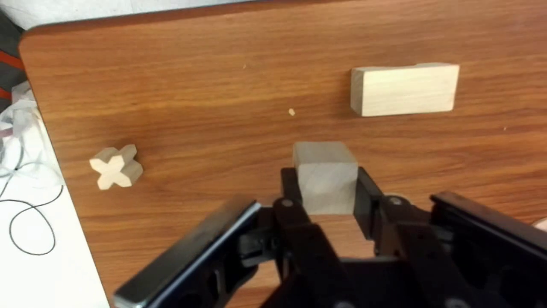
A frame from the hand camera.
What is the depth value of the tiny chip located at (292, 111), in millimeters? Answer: Its depth is about 236 millimeters.
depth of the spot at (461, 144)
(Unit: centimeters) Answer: I'd say 24.7 centimeters.
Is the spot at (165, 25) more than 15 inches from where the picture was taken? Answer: no
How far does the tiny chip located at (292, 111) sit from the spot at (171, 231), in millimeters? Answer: 146 millimeters or so.
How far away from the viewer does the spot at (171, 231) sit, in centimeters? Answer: It's 27.1 centimeters away.
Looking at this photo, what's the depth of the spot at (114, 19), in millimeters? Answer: I'd estimate 219 millimeters.
